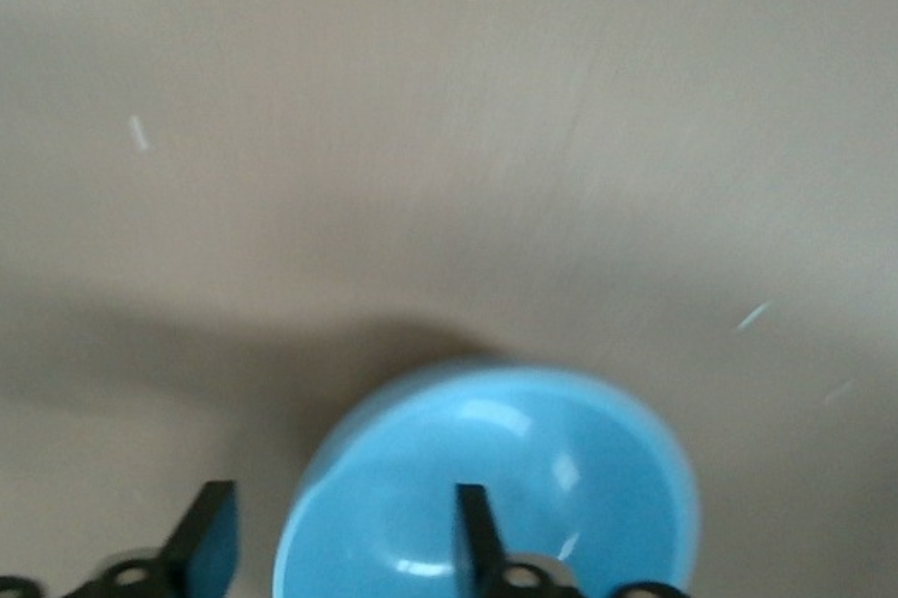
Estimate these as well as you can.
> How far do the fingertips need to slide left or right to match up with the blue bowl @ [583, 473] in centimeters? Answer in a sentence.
The side offset from the fingertips to the blue bowl @ [583, 473] works out to 8 cm right.
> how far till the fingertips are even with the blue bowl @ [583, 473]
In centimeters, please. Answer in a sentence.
Moving straight along its axis, the tool tip reaches the level of the blue bowl @ [583, 473] after 6 cm.
